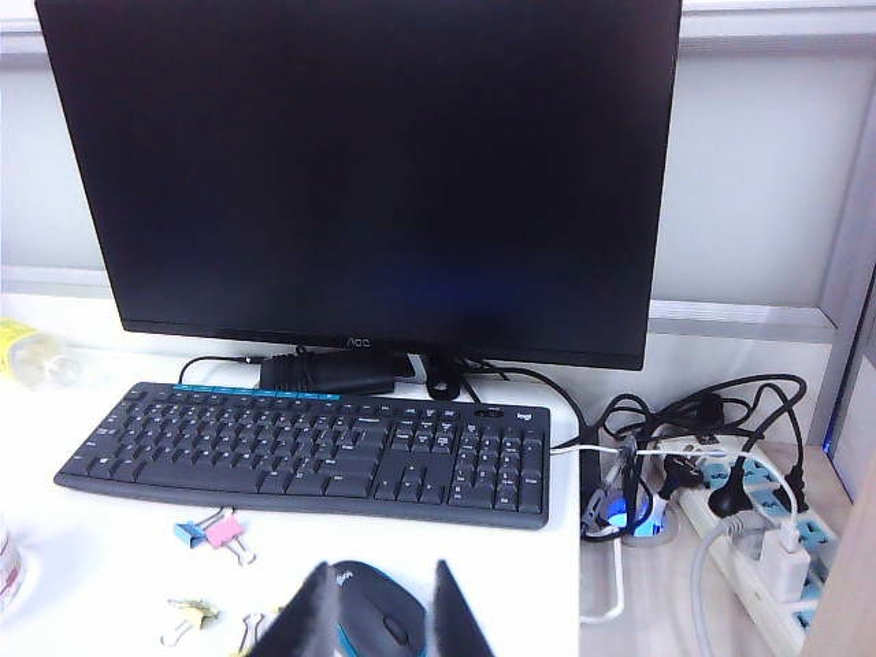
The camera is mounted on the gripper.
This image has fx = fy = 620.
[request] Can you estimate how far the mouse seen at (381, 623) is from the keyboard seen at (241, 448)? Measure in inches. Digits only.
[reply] 9.4
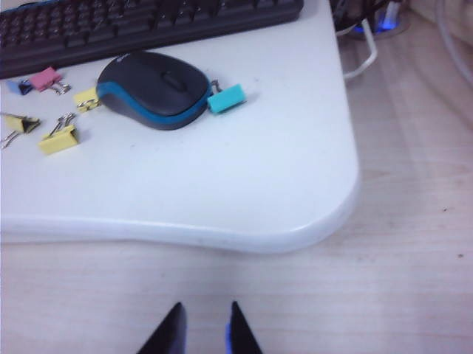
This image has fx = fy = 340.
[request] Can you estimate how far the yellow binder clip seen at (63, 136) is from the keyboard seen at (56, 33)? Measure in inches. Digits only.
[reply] 7.6
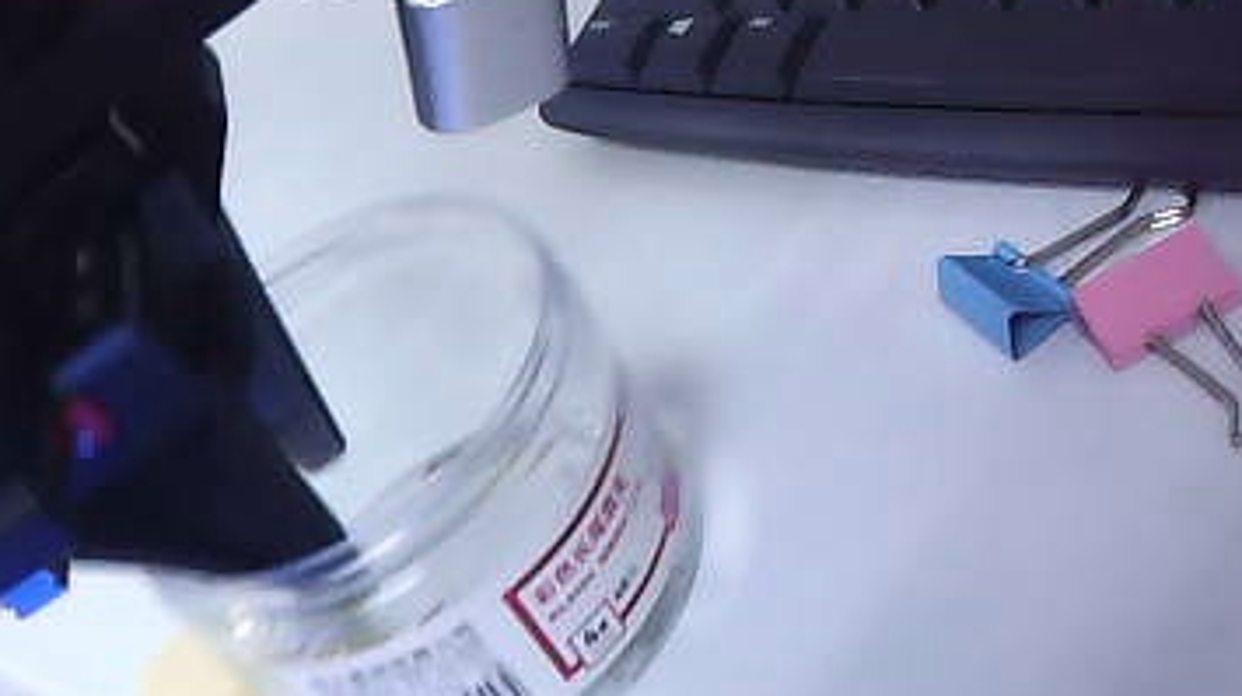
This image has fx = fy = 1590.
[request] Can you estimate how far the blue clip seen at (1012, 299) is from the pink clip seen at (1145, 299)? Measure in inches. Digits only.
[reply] 0.9
